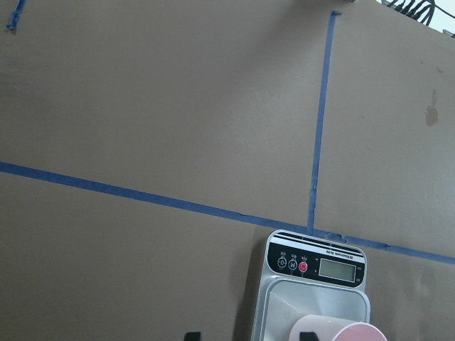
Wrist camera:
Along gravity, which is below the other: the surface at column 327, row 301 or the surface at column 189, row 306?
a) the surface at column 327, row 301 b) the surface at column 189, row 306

b

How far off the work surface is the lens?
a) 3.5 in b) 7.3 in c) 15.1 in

c

